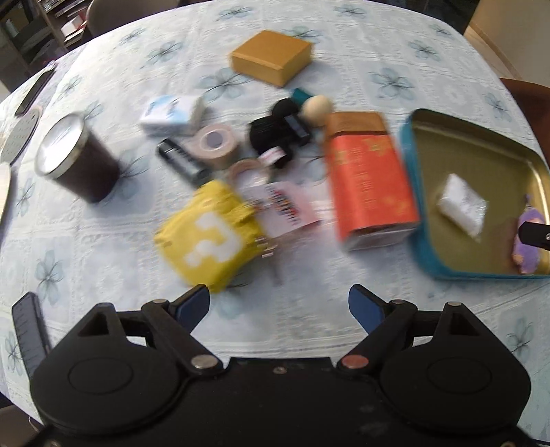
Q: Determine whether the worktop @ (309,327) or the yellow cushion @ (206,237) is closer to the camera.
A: the yellow cushion
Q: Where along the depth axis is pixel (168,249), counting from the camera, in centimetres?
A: roughly 18.4 centimetres
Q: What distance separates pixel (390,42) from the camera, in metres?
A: roughly 0.365 metres
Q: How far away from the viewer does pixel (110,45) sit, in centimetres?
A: roughly 39.7 centimetres
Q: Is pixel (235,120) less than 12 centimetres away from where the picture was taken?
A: nope
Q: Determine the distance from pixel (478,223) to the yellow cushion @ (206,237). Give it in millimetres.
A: roughly 276 millimetres
